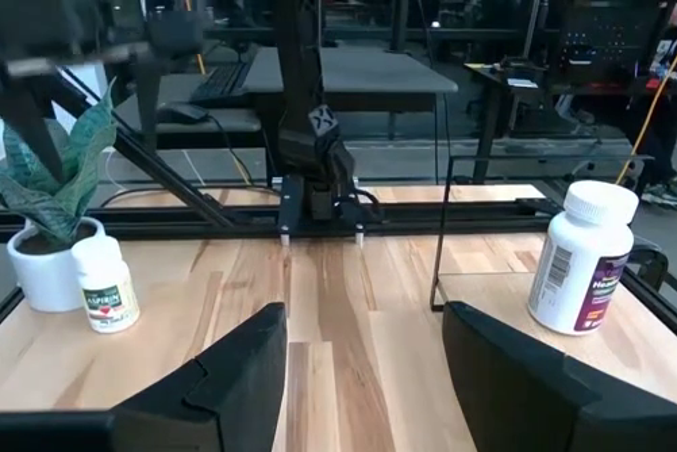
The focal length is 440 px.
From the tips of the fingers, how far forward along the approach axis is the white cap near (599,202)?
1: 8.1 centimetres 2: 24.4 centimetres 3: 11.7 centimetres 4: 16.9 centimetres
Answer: 2: 24.4 centimetres
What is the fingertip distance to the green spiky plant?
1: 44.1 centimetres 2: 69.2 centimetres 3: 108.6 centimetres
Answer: 1: 44.1 centimetres
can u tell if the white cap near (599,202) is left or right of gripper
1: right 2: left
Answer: 1: right
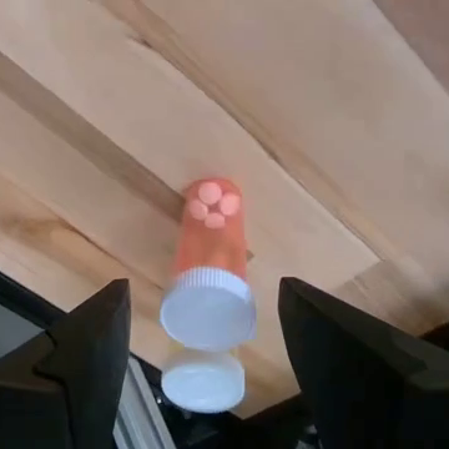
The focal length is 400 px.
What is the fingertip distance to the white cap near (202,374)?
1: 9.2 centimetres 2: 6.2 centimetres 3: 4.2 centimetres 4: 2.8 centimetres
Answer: 4: 2.8 centimetres
